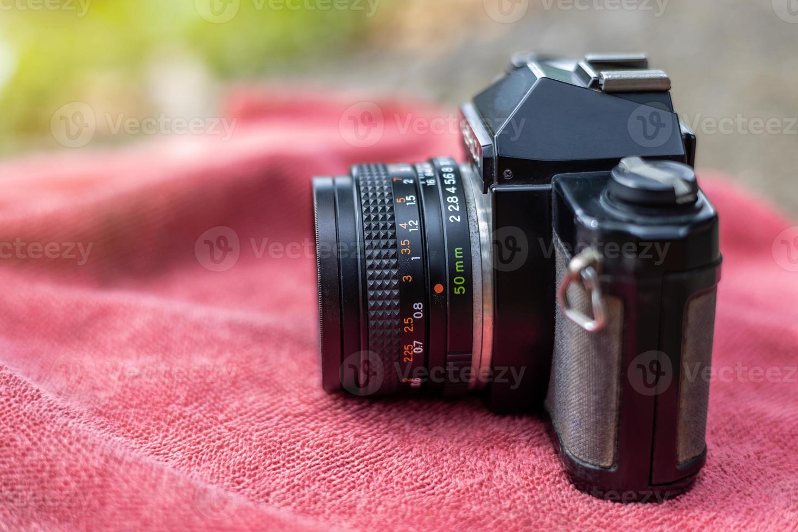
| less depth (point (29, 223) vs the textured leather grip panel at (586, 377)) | the textured leather grip panel at (586, 377) |
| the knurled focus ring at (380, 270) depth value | 12.5 inches |
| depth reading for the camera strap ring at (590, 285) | 11.1 inches |
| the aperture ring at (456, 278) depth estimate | 12.5 inches |
